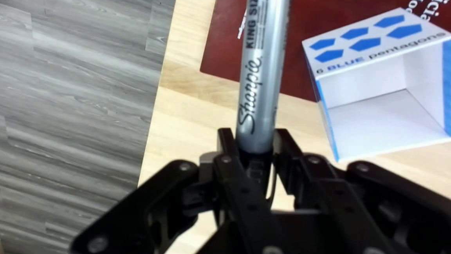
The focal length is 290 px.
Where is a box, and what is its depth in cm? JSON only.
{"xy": [376, 42], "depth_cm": 22.6}
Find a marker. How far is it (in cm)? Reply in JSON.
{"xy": [261, 63], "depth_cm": 13.8}
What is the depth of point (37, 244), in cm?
253.2
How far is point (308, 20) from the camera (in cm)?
28.9
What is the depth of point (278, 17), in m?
0.132
